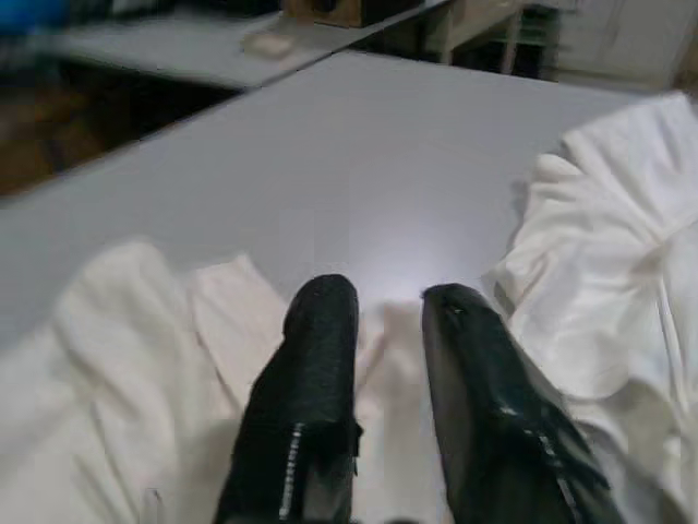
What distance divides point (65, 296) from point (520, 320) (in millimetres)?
303

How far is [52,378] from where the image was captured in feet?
0.87

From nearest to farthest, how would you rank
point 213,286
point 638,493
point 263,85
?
point 638,493
point 213,286
point 263,85

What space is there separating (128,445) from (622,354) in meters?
0.27

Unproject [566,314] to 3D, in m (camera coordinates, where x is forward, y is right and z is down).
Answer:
(0.270, 0.133, 0.031)

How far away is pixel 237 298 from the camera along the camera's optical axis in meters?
0.30

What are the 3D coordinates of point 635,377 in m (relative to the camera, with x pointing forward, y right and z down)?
(0.228, 0.148, 0.058)

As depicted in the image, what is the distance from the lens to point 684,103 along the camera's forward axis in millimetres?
437

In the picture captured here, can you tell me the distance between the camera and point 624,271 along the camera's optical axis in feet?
0.99

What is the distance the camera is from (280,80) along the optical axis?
0.69 m

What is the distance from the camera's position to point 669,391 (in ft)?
0.72

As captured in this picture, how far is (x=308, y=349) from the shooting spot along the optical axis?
0.07 m

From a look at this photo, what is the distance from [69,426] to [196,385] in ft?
0.23

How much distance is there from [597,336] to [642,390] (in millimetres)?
41

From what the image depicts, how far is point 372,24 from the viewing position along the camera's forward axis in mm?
909

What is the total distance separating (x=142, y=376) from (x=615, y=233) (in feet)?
1.12

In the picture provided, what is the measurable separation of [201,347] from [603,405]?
0.22m

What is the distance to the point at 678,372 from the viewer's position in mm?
230

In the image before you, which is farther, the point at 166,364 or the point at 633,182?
the point at 633,182

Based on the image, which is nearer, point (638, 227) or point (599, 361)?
point (599, 361)

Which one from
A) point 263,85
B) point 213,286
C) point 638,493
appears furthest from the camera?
point 263,85

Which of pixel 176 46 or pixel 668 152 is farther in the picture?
pixel 176 46

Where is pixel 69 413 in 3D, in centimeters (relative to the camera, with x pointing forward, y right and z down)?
(24.7, -15.5, 8.2)
